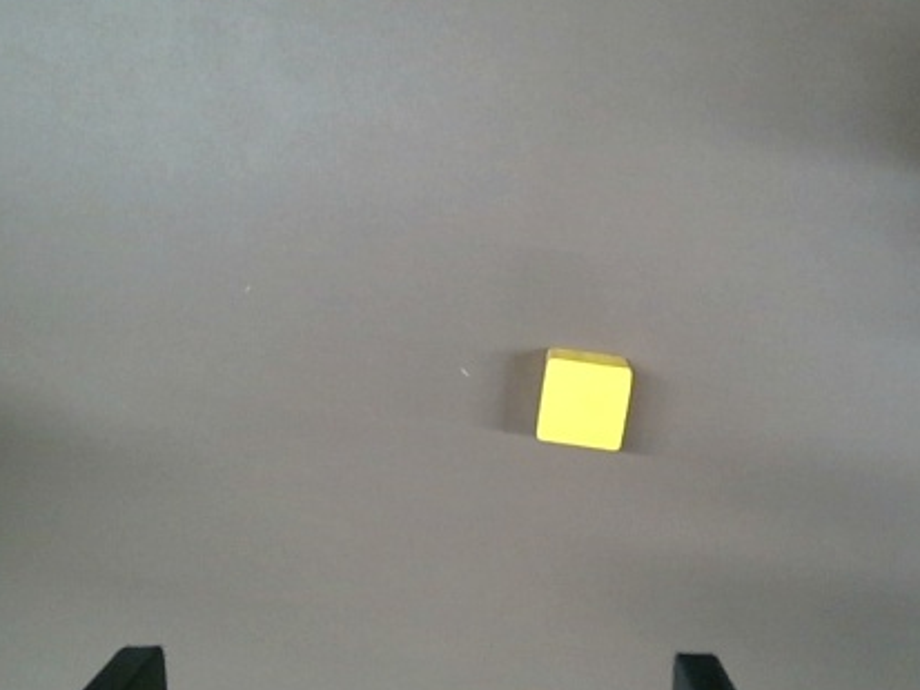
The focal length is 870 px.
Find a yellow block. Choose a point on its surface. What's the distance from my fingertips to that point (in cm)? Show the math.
Where the fingertips would meet: at (427, 675), depth ~ 16.4 cm
Yellow block: at (584, 397), depth ~ 50.7 cm
Forward = object depth - fingertip depth = 50.7 - 16.4 = 34.3 cm
Right of the fingertips ~ 7.0 cm
Down from the fingertips ~ -3.9 cm
Straight-line distance = sqrt(forward**2 + right**2 + down**2) = sqrt(34.3**2 + 7.0**2 + (-3.9)**2) = 35.2 cm
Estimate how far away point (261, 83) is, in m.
0.532
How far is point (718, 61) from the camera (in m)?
0.508
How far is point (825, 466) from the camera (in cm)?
54.0
